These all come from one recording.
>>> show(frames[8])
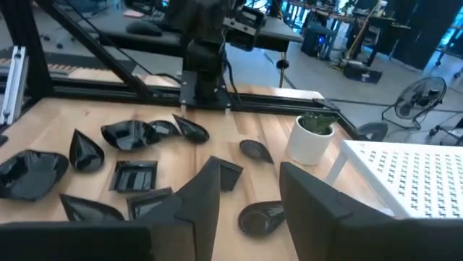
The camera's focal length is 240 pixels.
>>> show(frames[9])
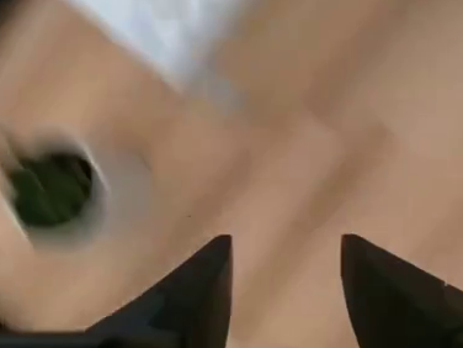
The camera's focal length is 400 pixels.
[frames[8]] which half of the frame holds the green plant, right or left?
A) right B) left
A) right
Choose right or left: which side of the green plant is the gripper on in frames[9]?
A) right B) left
A) right
